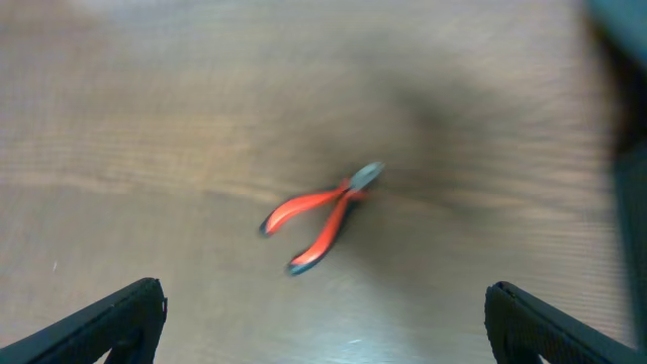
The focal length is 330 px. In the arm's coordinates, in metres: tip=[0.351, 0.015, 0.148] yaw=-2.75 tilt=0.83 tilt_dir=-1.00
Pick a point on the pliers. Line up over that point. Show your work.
Pliers: at (349, 192)
Spot straight below the gripper: (365, 302)
Error right in the image ≈ -0.009 m
Error up in the image ≈ 0.083 m
Image right, in the arm's axes = (cos(yaw), sin(yaw)) = (cos(-2.75), sin(-2.75)) = (-0.924, -0.382)
Image up, in the arm's axes = (-sin(yaw), cos(yaw)) = (0.382, -0.924)
Move = error right * image right + error up * image up = -0.009 * (-0.924, -0.382) + 0.083 * (0.382, -0.924) = (0.040, -0.073) m
Target = tip + move = (0.351, 0.015) + (0.040, -0.073) = (0.391, -0.058) m
Length of the move = sqrt(0.040^2 + (-0.073)^2) = 0.083 m
Already lined up (within 0.02 m)? 0.083 >= 0.02, so no
